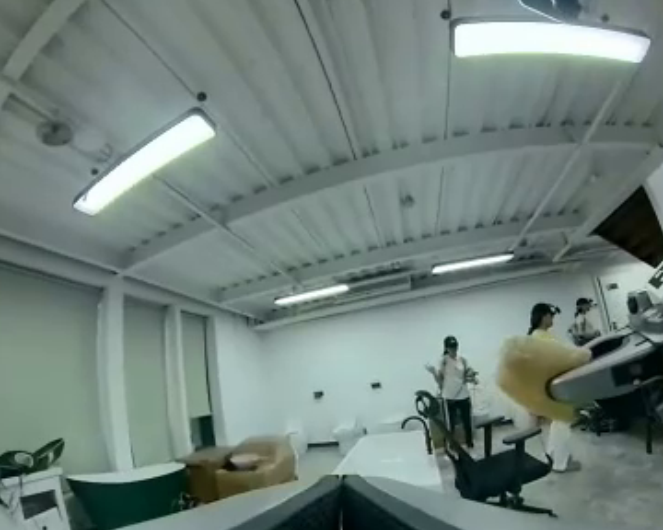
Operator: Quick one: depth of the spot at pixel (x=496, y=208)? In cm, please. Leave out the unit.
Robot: 313.2
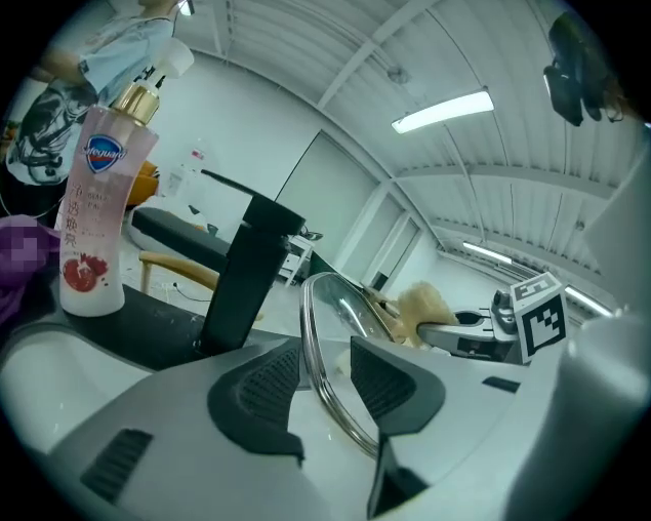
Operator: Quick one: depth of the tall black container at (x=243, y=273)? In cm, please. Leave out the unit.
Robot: 12.3
